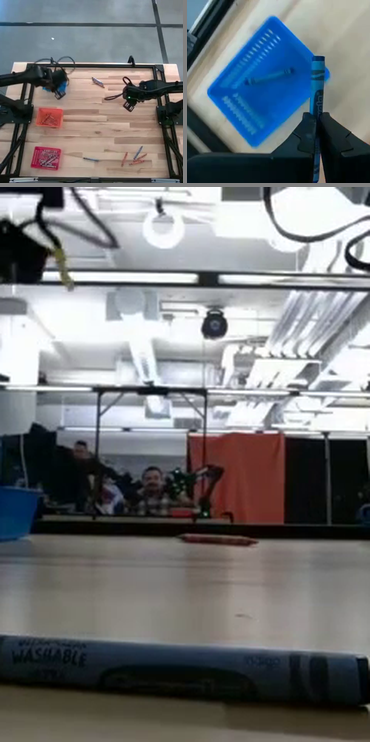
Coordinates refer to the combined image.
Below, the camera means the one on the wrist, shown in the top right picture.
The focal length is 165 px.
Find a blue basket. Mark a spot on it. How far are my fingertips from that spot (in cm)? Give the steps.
Where the fingertips would meet: at (317, 121), depth ≈ 11.0 cm
Blue basket: at (260, 99), depth ≈ 28.8 cm
Ahead = object depth - fingertip depth = 28.8 - 11.0 = 17.8 cm
Right of the fingertips ≈ -8.2 cm
Down from the fingertips ≈ -0.8 cm
Straight-line distance = √(ahead² + right² + down²) = √(17.8² + (-8.2)² + (-0.8)²) = 19.6 cm
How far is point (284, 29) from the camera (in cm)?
21.3
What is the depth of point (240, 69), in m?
0.254
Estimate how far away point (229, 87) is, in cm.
27.0
